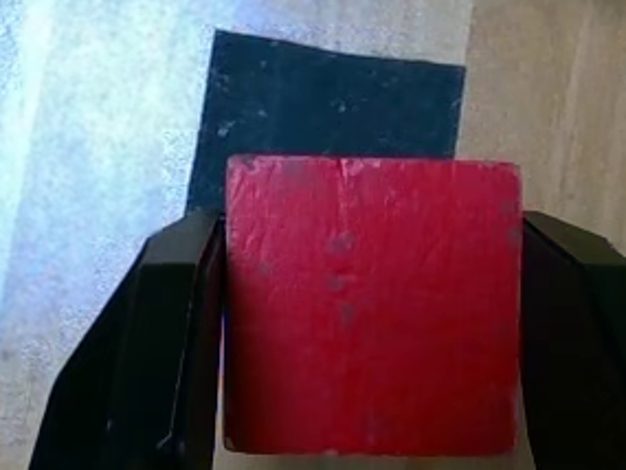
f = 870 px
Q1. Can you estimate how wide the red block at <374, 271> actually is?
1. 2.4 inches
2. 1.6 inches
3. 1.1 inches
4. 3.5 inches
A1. 2

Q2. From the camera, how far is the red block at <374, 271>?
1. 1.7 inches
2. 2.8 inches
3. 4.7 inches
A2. 3

